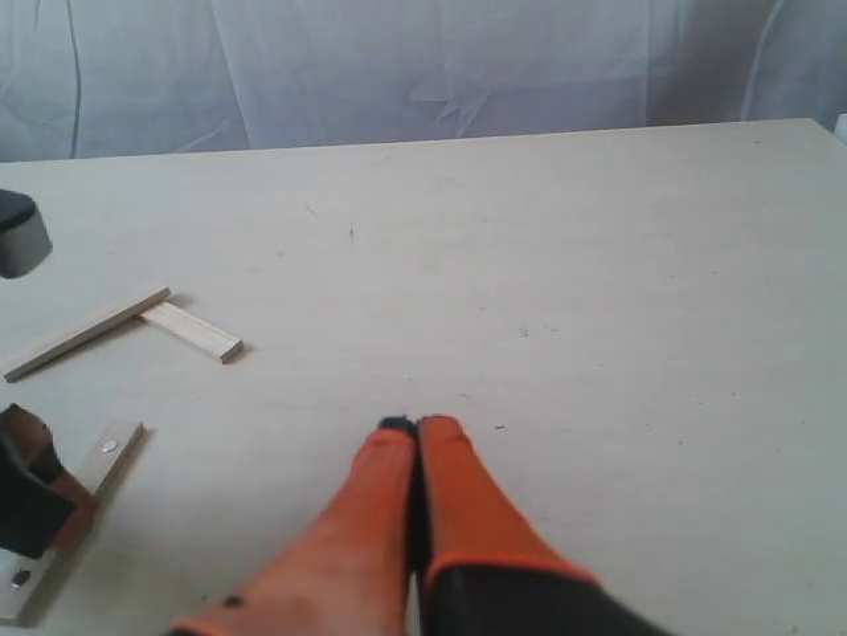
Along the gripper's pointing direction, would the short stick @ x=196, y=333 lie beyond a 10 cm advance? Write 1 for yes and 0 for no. 1
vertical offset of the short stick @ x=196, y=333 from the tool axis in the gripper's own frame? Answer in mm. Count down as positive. 100
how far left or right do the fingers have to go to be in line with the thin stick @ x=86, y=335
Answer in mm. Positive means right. -215
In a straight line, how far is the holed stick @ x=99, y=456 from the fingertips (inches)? 11.6
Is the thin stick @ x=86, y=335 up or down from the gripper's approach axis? down
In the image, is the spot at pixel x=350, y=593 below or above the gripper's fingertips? below
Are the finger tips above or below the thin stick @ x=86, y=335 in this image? below
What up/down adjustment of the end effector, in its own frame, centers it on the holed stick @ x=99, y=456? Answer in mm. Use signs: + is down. 133
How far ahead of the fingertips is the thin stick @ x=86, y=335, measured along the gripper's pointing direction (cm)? 29.3
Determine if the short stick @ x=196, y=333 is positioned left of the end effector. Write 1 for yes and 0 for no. 1
